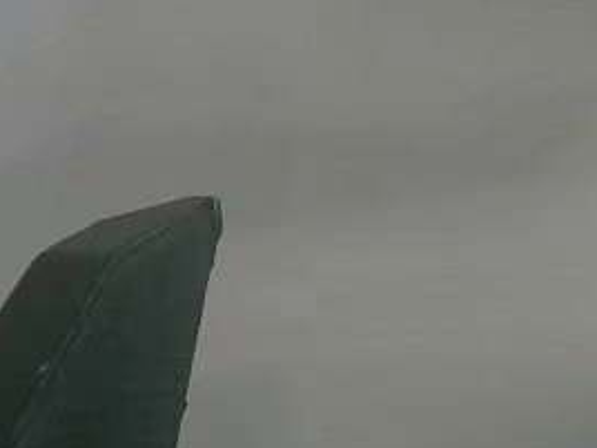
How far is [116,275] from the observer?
0.08 m

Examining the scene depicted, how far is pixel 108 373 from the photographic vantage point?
0.07 m

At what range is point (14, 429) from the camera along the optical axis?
65mm

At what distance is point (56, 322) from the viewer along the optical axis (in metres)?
0.07

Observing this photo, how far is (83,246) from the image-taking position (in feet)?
0.27
